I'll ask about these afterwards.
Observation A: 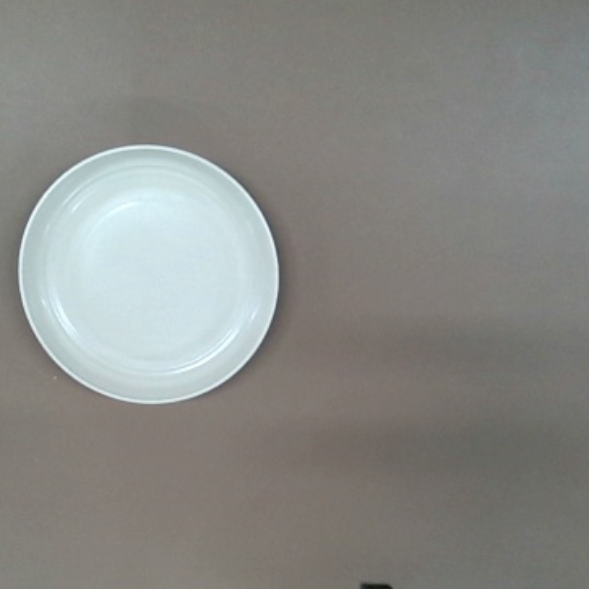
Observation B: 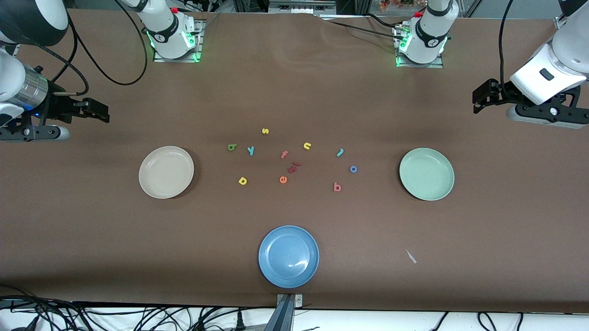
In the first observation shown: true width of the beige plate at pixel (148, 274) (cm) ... 20
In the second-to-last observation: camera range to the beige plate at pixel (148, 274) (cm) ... 50
